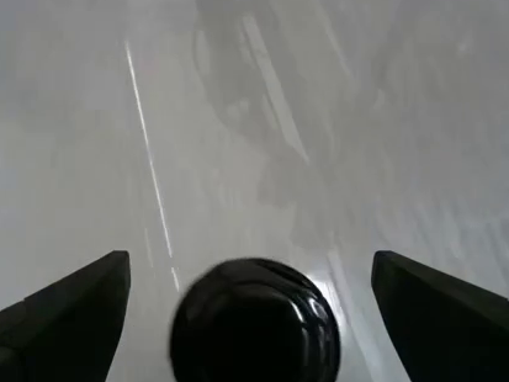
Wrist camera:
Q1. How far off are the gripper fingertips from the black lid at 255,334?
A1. Something like 0.018 meters.

